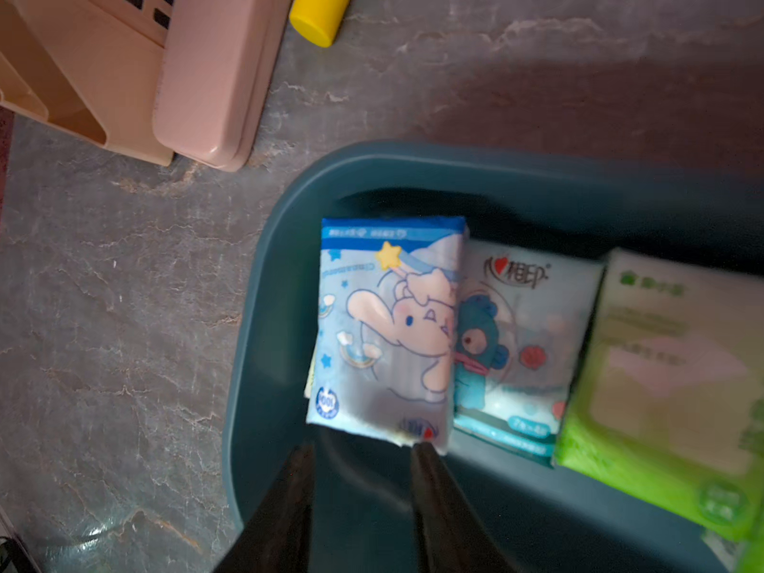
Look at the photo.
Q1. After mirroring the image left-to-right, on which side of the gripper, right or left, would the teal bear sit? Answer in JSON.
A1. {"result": "left"}

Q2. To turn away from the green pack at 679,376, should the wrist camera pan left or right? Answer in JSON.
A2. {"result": "left"}

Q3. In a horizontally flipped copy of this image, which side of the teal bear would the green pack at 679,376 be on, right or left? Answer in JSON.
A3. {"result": "left"}

